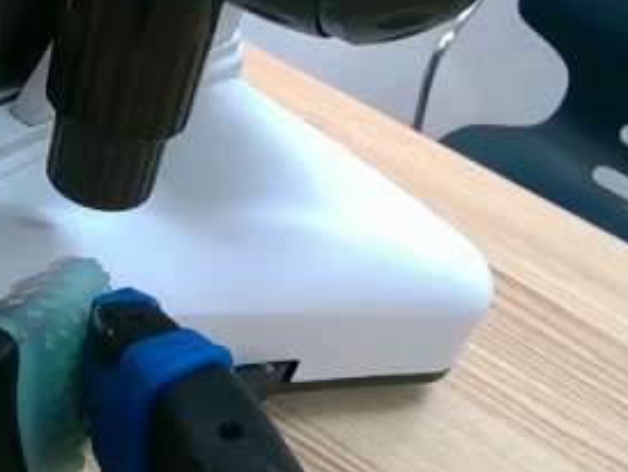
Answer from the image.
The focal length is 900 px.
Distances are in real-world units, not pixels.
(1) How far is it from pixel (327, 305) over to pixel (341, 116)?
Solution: I'd say 192 mm.
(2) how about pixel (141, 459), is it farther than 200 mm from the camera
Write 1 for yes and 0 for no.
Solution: 0
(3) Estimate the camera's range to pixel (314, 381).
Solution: 253 mm, roughly.
